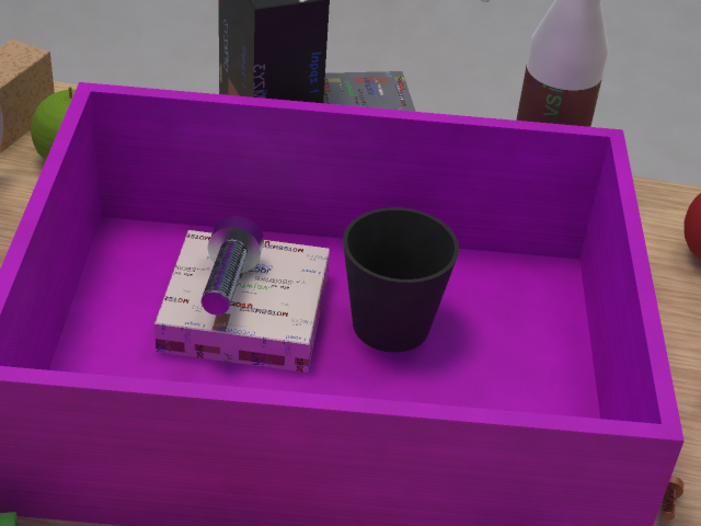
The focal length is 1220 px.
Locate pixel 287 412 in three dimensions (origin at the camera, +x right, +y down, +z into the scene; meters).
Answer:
(-0.035, 0.082, 0.671)

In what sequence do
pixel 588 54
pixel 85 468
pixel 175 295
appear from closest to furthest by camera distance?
pixel 85 468
pixel 175 295
pixel 588 54

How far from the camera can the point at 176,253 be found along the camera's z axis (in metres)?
0.94

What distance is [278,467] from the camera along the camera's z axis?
702 mm

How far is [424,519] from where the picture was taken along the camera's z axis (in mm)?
725

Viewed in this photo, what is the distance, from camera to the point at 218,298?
80.6 centimetres

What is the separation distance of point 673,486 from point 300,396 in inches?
10.51

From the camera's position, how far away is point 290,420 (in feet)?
2.21

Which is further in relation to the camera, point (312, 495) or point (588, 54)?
point (588, 54)

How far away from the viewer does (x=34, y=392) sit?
0.67 meters

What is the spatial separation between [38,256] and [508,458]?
325 millimetres

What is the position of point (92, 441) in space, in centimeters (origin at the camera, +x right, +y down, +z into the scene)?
(-14.7, 10.1, 69.6)

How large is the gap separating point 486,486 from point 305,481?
0.10 m

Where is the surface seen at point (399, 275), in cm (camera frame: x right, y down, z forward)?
(3.6, 0.9, 89.8)

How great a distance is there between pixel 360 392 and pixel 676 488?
21.6 cm

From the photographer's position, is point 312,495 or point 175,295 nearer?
point 312,495

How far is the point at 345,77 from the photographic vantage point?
3.334ft

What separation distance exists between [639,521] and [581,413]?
13.3 cm

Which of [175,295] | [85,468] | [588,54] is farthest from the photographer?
[588,54]

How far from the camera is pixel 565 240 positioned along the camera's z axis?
952 millimetres

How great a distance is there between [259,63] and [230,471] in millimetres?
349

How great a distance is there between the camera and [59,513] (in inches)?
29.21

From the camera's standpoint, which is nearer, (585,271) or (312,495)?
(312,495)
